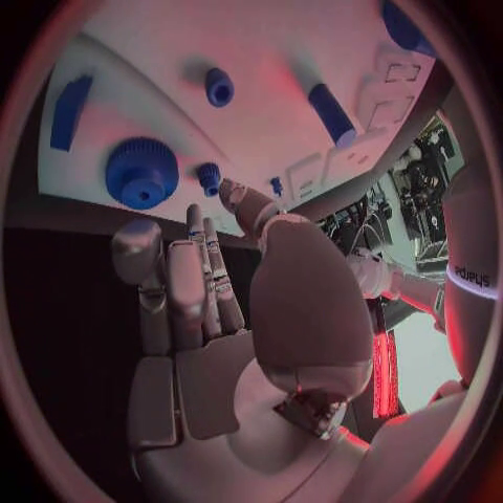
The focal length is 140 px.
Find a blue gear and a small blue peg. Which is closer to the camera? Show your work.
Blue gear: at (141, 172), depth ≈ 7.6 cm
Small blue peg: at (210, 178), depth ≈ 12.4 cm
Depths: 7.6 < 12.4
Closer: blue gear
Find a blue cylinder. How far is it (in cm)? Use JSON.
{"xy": [331, 112], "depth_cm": 6.6}
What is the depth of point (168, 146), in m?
0.09
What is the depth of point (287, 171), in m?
0.18
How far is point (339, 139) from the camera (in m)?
0.07
